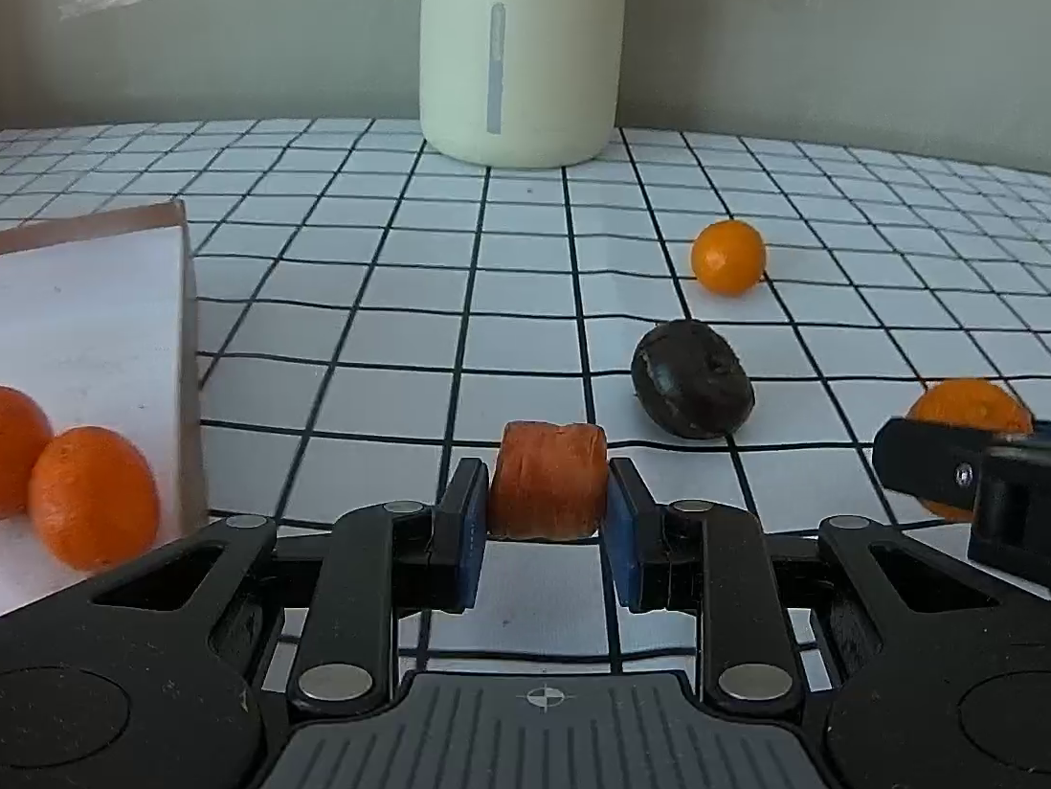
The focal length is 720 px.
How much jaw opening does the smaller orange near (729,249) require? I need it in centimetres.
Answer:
3.4 cm.
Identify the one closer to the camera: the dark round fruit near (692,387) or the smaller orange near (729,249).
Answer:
The dark round fruit.
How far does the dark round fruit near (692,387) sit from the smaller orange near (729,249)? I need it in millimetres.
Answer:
107 mm.
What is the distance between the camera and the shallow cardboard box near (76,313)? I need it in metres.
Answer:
0.260 m.
